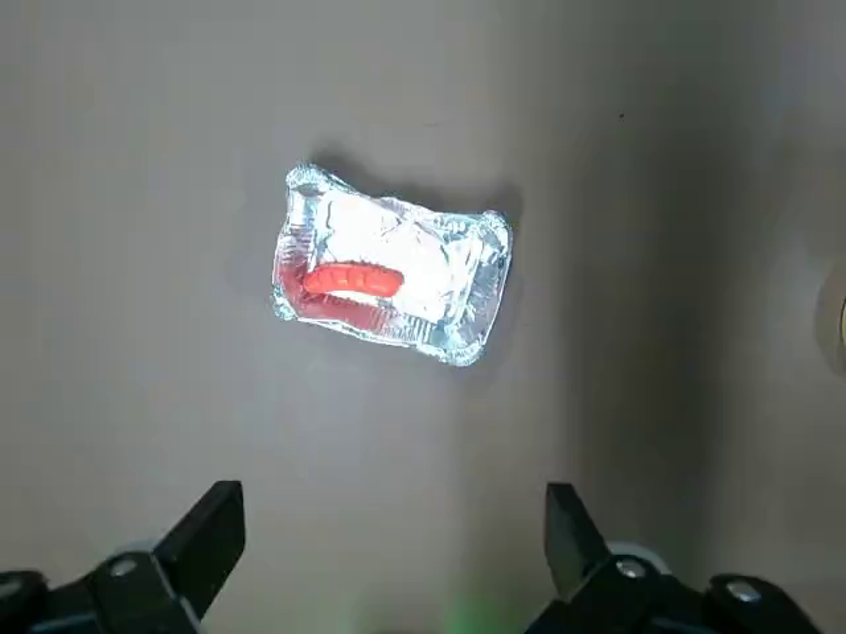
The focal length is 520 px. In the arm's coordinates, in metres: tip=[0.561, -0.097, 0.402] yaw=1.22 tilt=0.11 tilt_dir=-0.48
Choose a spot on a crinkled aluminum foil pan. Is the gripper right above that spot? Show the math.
Crinkled aluminum foil pan: at (436, 311)
Where the gripper would land: (429, 284)
Offset right in the image ≈ 0.007 m
Offset up in the image ≈ -0.028 m
Image right, in the arm's axes = (cos(yaw), sin(yaw)) = (cos(1.22), sin(1.22)) = (0.344, 0.939)
Image up, in the arm's axes = (-sin(yaw), cos(yaw)) = (-0.939, 0.344)
Move = offset right × image right + offset up × image up = 0.007 × (0.344, 0.939) + (-0.028) × (-0.939, 0.344) = (0.029, -0.003) m
New position = tip + move = (0.561, -0.097) + (0.029, -0.003) = (0.590, -0.100) m
Distance to move = √(0.029² + (-0.003)²) = 0.029 m
Lined up (within 0.02 m)? 0.029 ≥ 0.02, so no
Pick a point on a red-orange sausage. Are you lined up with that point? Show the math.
Red-orange sausage: at (350, 279)
Where the gripper would land: (429, 284)
Offset right in the image ≈ -0.081 m
Offset up in the image ≈ 0.006 m
Image right, in the arm's axes = (cos(yaw), sin(yaw)) = (cos(1.22), sin(1.22)) = (0.344, 0.939)
Image up, in the arm's axes = (-sin(yaw), cos(yaw)) = (-0.939, 0.344)
Move = offset right × image right + offset up × image up = -0.081 × (0.344, 0.939) + 0.006 × (-0.939, 0.344) = (-0.033, -0.074) m
New position = tip + move = (0.561, -0.097) + (-0.033, -0.074) = (0.528, -0.171) m
Distance to move = √((-0.033)² + (-0.074)²) = 0.081 m
Lined up (within 0.02 m)? 0.081 ≥ 0.02, so no
